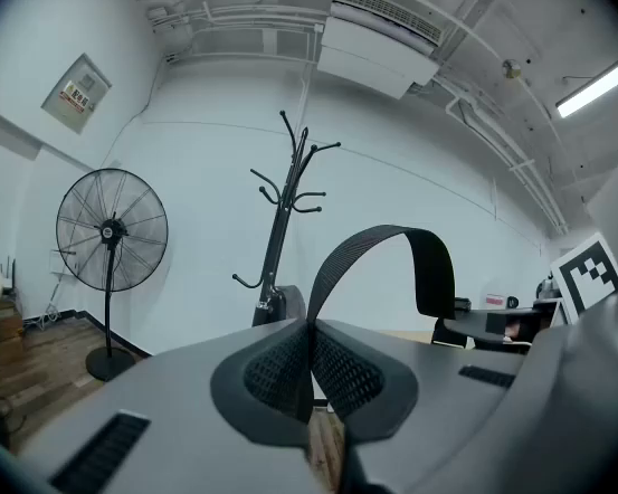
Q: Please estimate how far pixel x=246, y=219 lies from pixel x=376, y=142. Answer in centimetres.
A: 138.7 cm
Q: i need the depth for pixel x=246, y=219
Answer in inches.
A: 47.7 in
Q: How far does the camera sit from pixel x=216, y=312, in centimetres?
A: 113.3 cm
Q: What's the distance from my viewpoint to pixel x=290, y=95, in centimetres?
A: 132.4 cm
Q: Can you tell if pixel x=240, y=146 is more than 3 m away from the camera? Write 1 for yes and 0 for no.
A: 0
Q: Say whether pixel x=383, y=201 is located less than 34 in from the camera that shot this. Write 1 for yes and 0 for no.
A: 0
